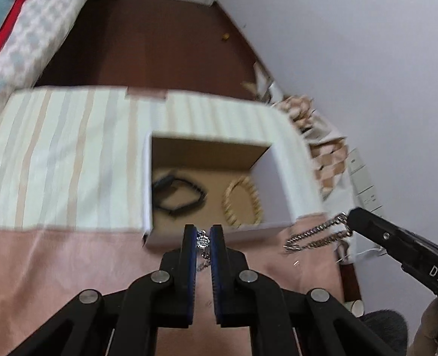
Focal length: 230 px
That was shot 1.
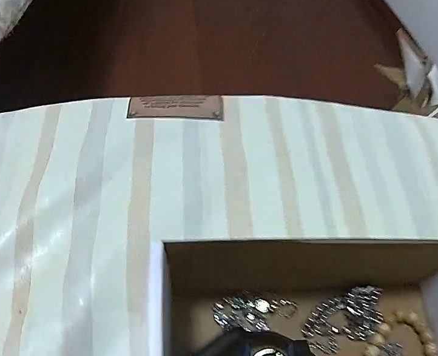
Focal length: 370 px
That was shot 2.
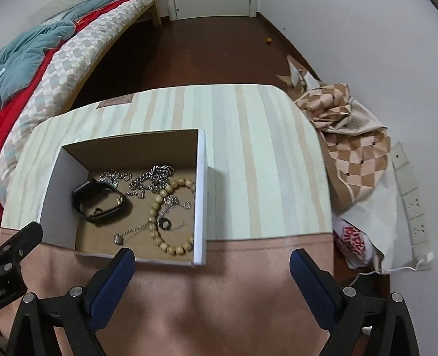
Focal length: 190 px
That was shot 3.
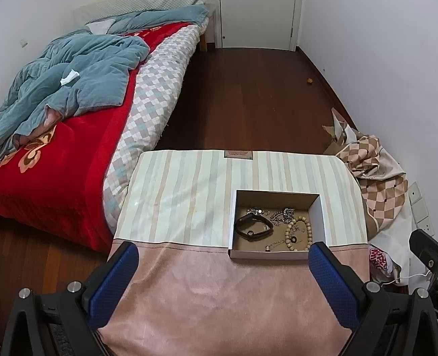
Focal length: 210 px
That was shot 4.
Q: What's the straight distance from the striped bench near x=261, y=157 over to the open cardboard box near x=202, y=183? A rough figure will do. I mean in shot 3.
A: The 3D distance between the striped bench near x=261, y=157 and the open cardboard box near x=202, y=183 comes to 117mm.
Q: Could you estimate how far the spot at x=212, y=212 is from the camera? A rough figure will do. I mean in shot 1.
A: The picture puts the spot at x=212, y=212 at a depth of 321mm.
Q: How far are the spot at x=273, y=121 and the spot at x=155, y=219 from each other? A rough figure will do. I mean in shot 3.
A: Taking depth into account, the spot at x=273, y=121 and the spot at x=155, y=219 are 208mm apart.
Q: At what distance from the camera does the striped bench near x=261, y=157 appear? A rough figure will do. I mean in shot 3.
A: The striped bench near x=261, y=157 lies at roughly 244mm from the camera.
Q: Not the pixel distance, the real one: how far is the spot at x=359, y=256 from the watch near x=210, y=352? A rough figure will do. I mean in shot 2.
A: The vector from the spot at x=359, y=256 to the watch near x=210, y=352 has a length of 89mm.
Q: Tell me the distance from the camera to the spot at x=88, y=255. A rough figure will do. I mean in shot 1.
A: The camera sees the spot at x=88, y=255 at a depth of 230mm.
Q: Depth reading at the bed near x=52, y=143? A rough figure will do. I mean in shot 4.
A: The distance from the camera to the bed near x=52, y=143 is 545mm.
